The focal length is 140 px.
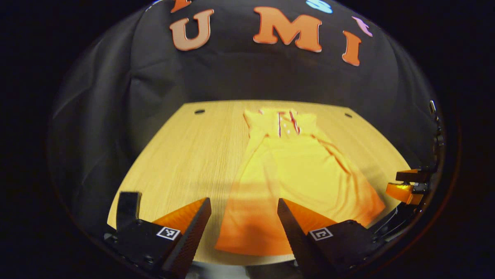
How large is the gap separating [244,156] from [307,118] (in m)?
0.371

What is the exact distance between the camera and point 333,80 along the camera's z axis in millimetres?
615

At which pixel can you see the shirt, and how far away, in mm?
(307, 167), 302 mm

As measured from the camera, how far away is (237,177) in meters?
0.283

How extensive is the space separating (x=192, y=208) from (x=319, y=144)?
401 mm

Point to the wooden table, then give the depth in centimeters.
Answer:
(187, 154), 34.8 centimeters

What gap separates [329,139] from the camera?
41.2cm

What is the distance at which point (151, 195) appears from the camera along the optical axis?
21.6 centimetres

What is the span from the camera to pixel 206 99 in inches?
29.08

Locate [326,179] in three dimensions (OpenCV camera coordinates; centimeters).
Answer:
(18.9, 10.6, 26.0)

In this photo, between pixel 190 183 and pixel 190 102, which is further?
pixel 190 102

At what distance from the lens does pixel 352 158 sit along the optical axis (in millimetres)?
329

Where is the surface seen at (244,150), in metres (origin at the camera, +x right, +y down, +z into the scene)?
(-0.010, 0.037, 0.366)

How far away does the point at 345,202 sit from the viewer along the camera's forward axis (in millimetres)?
195

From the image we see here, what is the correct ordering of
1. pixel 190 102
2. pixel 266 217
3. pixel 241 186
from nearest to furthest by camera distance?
pixel 266 217
pixel 241 186
pixel 190 102

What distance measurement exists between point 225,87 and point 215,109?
0.549 ft

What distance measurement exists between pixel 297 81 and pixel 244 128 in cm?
48.1

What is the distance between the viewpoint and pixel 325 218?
0.265 feet

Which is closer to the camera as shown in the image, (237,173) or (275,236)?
(275,236)
